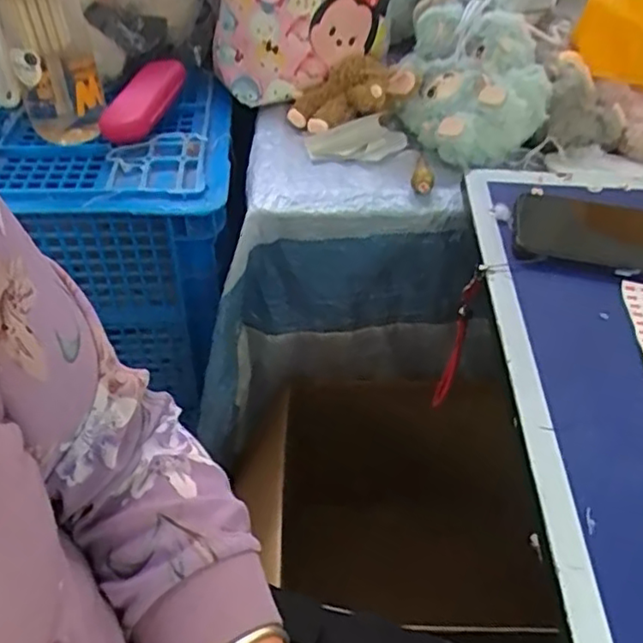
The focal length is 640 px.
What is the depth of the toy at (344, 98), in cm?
67.3
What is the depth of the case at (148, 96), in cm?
65.3
